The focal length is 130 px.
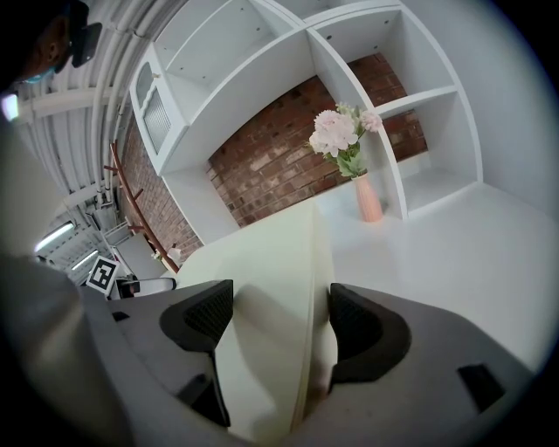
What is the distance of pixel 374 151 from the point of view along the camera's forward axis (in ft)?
0.91

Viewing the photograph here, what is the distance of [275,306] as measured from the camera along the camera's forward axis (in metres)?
0.07

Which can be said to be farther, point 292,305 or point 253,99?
point 253,99

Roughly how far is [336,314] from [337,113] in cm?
32.7

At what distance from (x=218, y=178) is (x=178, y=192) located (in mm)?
283

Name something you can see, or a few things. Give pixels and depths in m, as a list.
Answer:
- board (270, 280): 0.089 m

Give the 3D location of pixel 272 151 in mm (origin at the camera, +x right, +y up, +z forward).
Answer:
(-39, 321, 578)

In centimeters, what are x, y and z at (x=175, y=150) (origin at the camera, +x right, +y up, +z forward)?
(-38.3, 25.4, 37.4)

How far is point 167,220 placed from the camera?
1.20 meters

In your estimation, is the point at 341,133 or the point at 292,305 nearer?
the point at 292,305

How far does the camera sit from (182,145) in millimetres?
380

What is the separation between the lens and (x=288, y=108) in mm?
468

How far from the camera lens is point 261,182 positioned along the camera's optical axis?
0.67 m

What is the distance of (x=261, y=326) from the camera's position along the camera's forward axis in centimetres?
6.7

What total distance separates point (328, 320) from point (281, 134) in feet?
2.10

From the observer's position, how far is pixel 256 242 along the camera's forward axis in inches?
4.73

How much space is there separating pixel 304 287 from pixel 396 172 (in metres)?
0.31

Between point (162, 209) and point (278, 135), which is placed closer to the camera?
point (278, 135)
